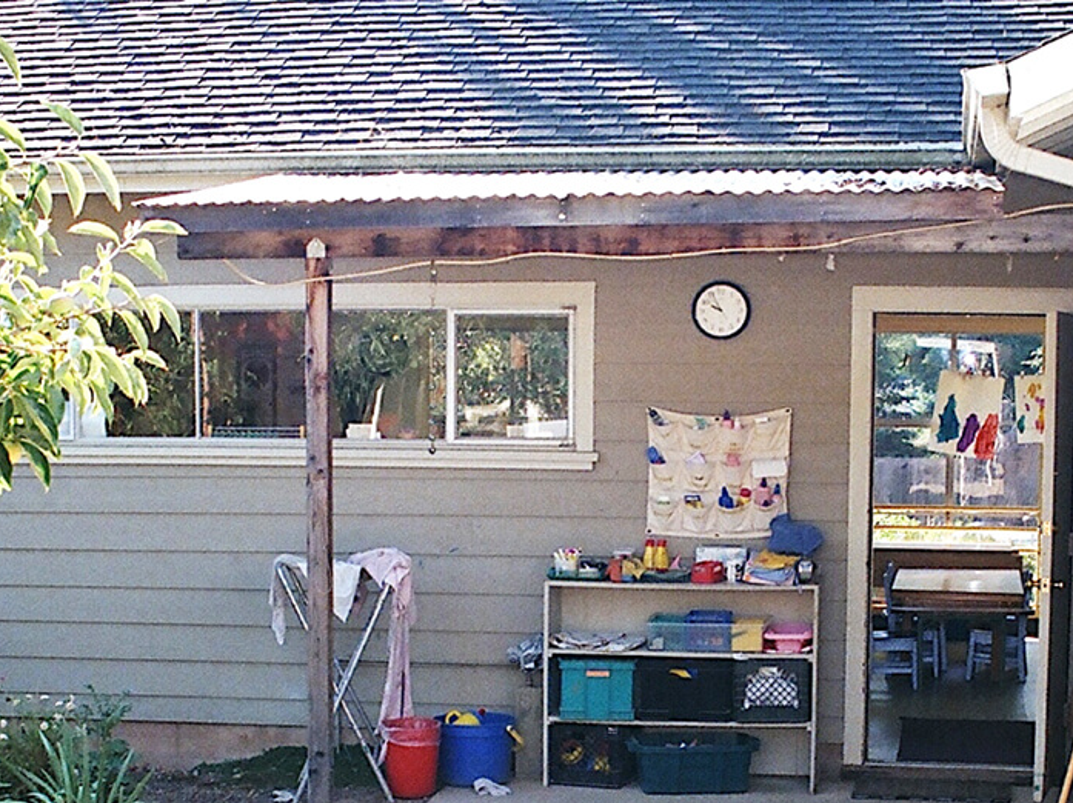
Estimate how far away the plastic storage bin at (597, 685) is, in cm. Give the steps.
Endpoints: (559, 689), (633, 689)
Physical size ≈ 33.9 cm
Size in the image = 633 − 559 = 74 px
Focal length ≈ 1730 px
Depth = focal length × physical size / size in the image = 1730 × 33.9 / 74 = 792.5 cm
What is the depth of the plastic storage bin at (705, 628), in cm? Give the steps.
Endpoints: (685, 630), (731, 630)
Physical size ≈ 21.3 cm
Size in the image = 731 − 685 = 46 px
Depth = focal length × physical size / size in the image = 1730 × 21.3 / 46 = 801.1 cm
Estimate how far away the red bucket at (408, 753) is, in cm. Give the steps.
Endpoints: (411, 716), (411, 799)
Physical size ≈ 38.0 cm
Size in the image = 799 − 716 = 83 px
Depth = focal length × physical size / size in the image = 1730 × 38.0 / 83 = 792.0 cm
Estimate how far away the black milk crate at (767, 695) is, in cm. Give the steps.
Endpoints: (733, 691), (811, 691)
Physical size ≈ 35.5 cm
Size in the image = 811 − 733 = 78 px
Depth = focal length × physical size / size in the image = 1730 × 35.5 / 78 = 787.4 cm
